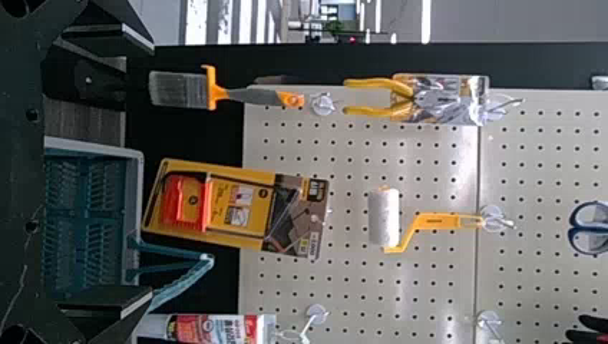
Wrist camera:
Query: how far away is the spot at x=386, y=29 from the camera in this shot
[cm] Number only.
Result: 416.1
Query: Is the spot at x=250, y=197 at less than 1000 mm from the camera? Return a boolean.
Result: True
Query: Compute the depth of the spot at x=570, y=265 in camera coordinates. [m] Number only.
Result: 0.504
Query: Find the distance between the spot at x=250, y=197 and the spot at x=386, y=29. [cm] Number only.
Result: 433.6
